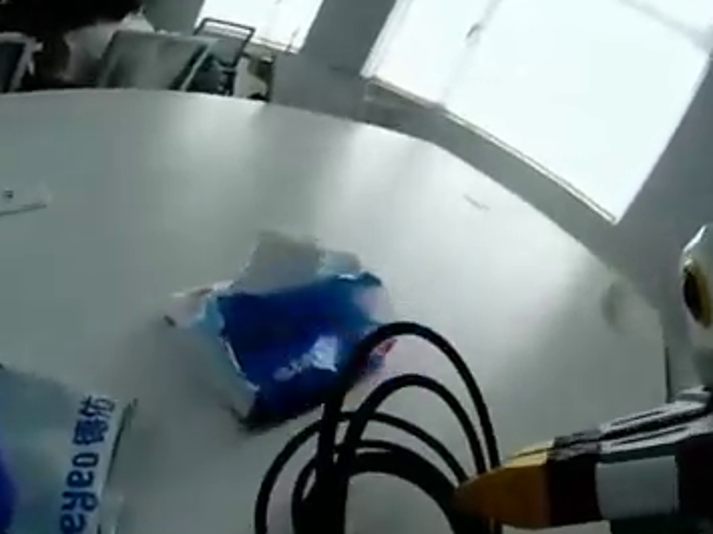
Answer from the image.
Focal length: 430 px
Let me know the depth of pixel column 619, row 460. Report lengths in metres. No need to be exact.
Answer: 0.10 metres
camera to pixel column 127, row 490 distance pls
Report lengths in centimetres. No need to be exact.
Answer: 15 centimetres
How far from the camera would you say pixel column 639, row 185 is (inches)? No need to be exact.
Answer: 65 inches
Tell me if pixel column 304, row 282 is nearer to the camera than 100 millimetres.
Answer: no
